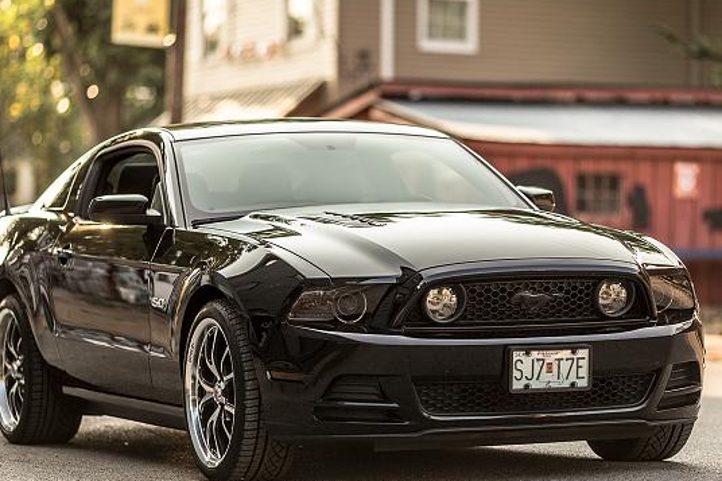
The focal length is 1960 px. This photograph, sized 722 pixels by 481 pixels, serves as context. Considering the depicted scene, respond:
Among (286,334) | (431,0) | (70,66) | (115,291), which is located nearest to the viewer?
(286,334)

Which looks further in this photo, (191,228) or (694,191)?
(694,191)

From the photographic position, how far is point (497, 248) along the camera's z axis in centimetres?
776

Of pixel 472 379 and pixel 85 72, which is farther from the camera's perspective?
pixel 85 72

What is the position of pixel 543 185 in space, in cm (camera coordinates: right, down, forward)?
(227, -69, 2434)

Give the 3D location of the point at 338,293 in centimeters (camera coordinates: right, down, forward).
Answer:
(-8, 20, 744)

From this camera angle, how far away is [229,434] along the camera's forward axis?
25.6 feet

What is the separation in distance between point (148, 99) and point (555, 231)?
4181cm

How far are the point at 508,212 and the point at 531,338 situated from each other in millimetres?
1243

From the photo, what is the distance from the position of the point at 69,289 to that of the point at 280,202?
1.32 meters

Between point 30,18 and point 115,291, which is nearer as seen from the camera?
point 115,291

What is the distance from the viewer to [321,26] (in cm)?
3080

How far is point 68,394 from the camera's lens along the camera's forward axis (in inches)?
383

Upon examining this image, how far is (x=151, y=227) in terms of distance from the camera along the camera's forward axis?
8.83 metres

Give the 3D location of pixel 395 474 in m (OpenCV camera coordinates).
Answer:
(0.15, 0.99, 8.29)

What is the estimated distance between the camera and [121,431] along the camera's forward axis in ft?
35.0

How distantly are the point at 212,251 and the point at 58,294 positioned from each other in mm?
1745

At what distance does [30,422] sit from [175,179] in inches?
67.1

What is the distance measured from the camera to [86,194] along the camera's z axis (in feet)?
32.9

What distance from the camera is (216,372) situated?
7.92 metres

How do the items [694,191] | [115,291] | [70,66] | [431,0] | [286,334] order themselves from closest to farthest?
1. [286,334]
2. [115,291]
3. [694,191]
4. [431,0]
5. [70,66]

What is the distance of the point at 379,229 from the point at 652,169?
17309mm

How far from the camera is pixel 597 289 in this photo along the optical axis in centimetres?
781
